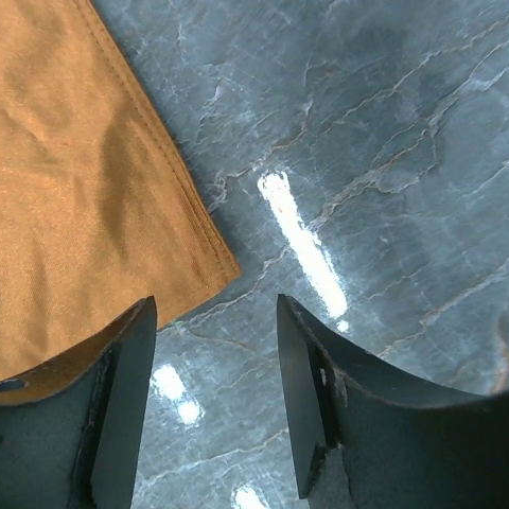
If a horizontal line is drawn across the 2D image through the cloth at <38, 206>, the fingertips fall below it.
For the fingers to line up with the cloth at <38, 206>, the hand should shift 3 inches left.
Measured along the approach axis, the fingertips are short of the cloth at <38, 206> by 2 inches.
